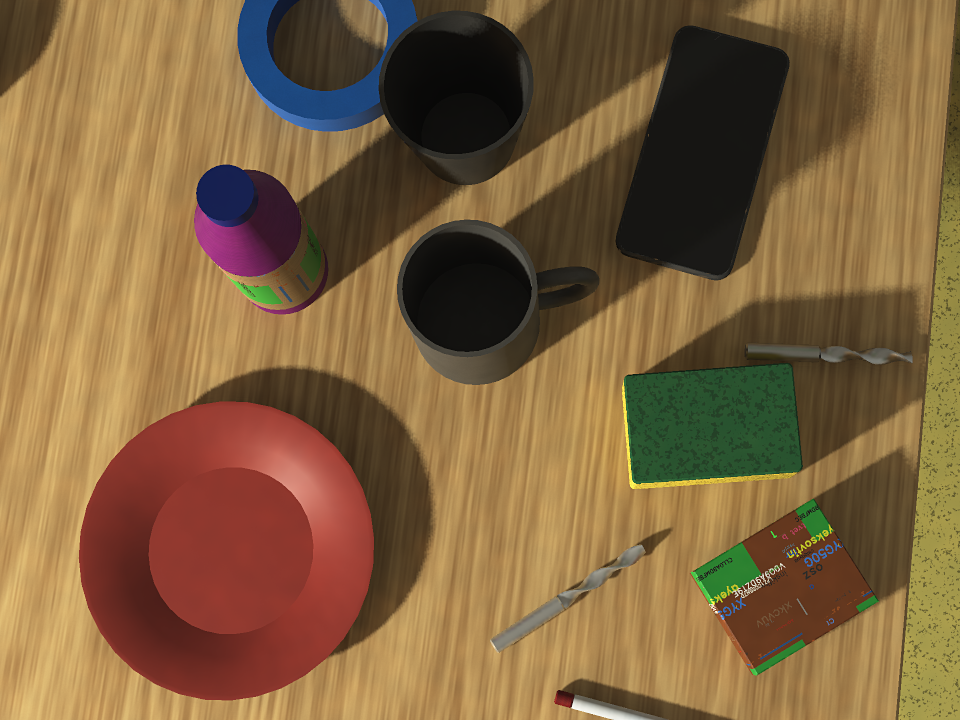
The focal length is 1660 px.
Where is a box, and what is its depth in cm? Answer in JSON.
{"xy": [784, 587], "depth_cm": 95.6}
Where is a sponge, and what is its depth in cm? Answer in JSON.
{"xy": [711, 426], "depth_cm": 96.1}
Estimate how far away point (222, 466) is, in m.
1.008
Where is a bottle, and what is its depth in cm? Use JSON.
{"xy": [259, 239], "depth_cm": 88.6}
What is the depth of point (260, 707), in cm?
98.7
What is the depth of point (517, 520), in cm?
99.8
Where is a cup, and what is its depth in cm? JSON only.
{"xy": [457, 93], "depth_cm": 104.0}
